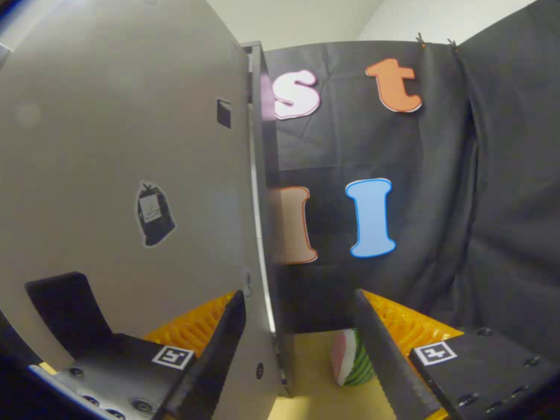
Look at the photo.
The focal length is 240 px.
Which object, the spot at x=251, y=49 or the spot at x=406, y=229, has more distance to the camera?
spot at x=406, y=229
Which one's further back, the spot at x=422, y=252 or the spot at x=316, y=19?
spot at x=316, y=19
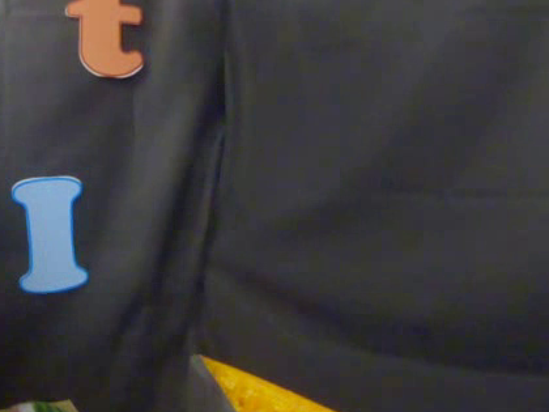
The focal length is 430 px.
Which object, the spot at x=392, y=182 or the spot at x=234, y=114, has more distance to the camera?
spot at x=234, y=114
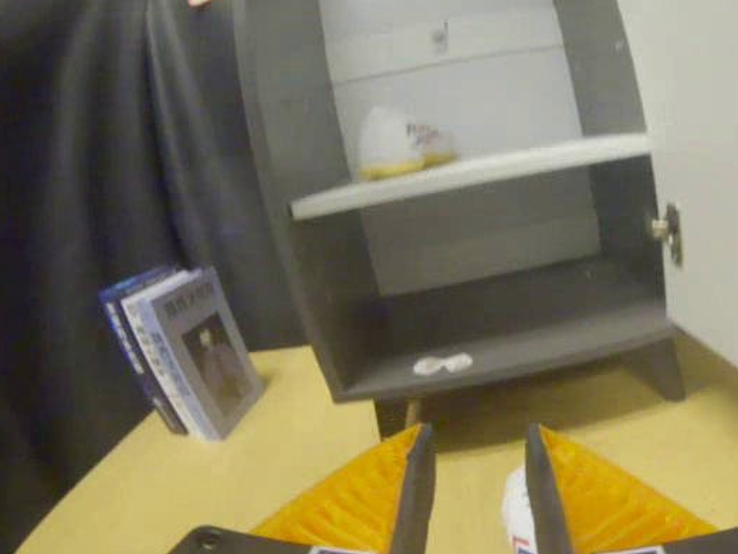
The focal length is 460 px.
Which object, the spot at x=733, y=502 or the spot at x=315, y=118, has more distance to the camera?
spot at x=315, y=118
